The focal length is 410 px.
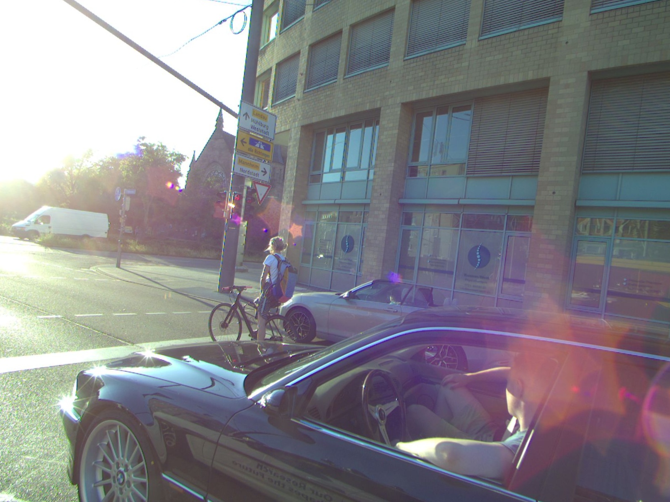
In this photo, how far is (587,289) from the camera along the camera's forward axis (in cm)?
1118

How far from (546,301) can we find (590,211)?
2654mm

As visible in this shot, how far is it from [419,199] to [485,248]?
280 cm

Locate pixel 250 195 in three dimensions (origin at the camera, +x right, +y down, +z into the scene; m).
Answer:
(-4.79, -2.99, 23.28)

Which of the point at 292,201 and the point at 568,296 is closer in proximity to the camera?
the point at 568,296

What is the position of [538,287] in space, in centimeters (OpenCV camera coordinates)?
(545, 94, 1118)

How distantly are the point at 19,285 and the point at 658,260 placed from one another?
15638mm

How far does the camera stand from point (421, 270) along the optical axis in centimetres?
1421

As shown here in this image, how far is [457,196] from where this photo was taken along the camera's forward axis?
13.6m

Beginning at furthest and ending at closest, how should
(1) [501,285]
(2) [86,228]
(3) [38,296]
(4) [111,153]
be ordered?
1. (4) [111,153]
2. (2) [86,228]
3. (1) [501,285]
4. (3) [38,296]

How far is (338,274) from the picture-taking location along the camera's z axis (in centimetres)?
1691

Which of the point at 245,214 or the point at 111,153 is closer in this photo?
the point at 245,214

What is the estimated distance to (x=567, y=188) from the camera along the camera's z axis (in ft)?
36.0

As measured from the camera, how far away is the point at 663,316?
10.3 metres

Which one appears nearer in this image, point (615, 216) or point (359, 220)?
point (615, 216)

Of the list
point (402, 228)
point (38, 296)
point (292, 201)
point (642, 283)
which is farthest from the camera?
point (292, 201)

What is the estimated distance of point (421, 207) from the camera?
14435 mm

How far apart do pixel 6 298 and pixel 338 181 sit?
14143 mm

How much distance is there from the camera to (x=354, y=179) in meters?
19.9

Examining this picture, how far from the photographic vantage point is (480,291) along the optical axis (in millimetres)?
12877

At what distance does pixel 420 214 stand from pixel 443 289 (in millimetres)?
3038

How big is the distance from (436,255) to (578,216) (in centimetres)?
422

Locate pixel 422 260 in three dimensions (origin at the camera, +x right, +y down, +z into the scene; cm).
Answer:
(303, 33, 1436)
